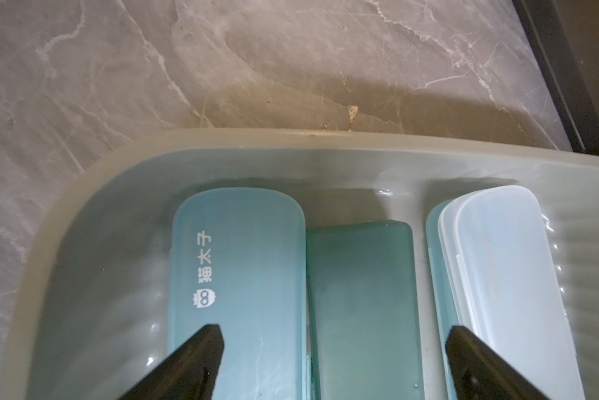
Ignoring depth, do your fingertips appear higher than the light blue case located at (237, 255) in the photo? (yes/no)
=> no
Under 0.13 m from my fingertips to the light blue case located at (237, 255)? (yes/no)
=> yes
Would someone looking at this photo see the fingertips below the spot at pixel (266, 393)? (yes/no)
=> no
